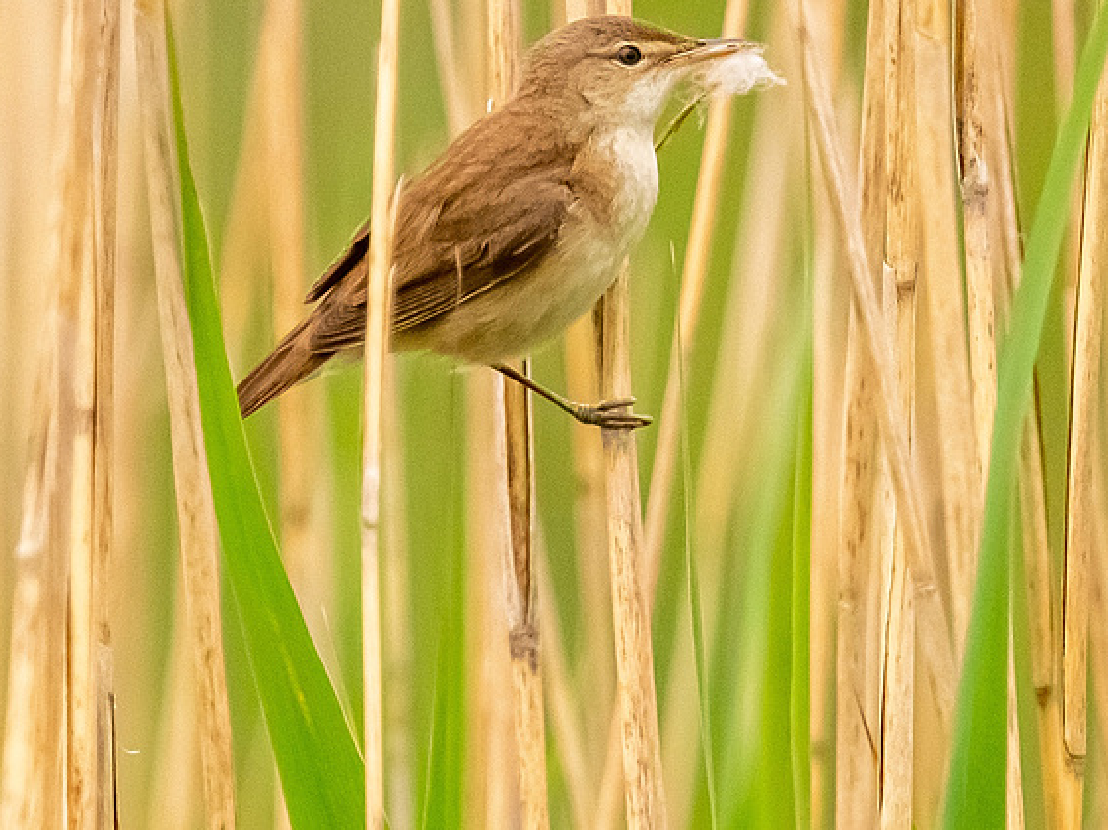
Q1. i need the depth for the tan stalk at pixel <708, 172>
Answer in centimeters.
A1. around 54.5 cm

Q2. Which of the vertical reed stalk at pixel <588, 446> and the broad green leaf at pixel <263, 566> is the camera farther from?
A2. the vertical reed stalk

